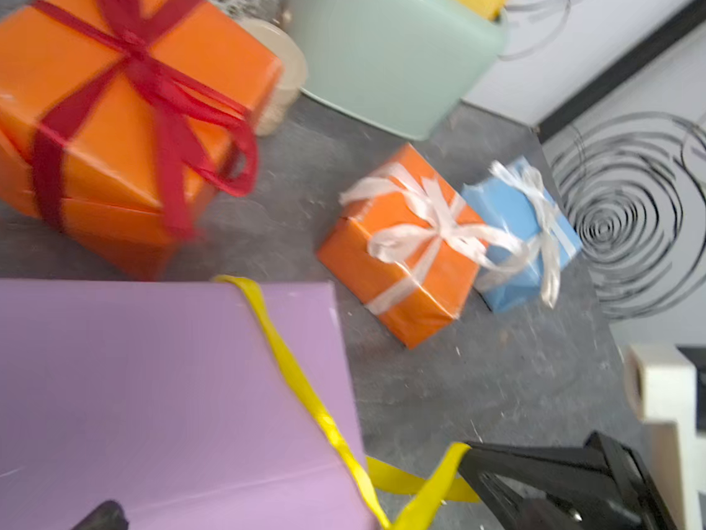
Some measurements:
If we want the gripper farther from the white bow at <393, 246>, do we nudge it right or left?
Left.
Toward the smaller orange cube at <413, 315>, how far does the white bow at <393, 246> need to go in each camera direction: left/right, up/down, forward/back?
Right: 1.0 in, then down: 2.3 in, then forward: 1.2 in.
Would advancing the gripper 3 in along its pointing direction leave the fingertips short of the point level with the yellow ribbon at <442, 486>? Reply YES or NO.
YES.
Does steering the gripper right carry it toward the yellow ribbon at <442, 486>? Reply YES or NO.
YES.
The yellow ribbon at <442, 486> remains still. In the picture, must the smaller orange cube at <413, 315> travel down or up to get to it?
Down.
